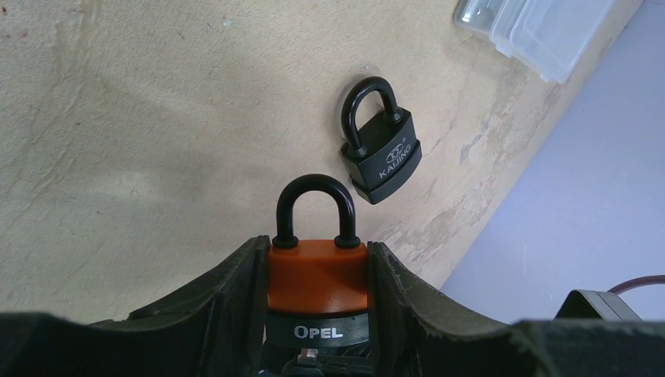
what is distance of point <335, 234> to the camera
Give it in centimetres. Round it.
28 centimetres.
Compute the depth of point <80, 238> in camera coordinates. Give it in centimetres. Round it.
14 centimetres.
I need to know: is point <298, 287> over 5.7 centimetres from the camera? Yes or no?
Yes.
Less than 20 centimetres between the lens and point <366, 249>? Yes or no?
Yes.
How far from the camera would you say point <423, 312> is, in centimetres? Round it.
7 centimetres.
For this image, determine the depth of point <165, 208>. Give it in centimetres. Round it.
16 centimetres.
